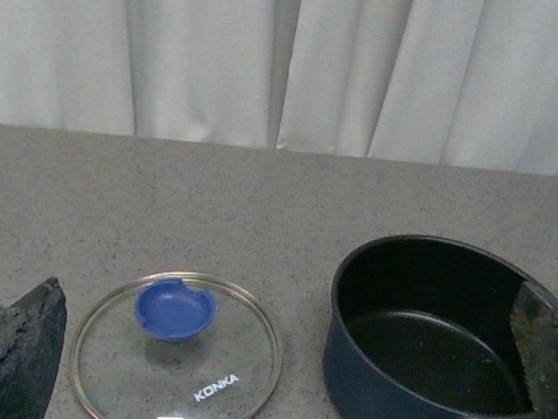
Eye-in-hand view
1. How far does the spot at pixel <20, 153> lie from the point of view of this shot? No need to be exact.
0.66 meters
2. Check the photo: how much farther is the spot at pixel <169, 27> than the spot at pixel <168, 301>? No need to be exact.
0.24 meters
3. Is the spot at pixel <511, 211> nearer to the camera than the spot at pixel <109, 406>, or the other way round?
The spot at pixel <109, 406>
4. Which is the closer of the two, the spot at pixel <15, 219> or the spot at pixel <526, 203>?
The spot at pixel <15, 219>
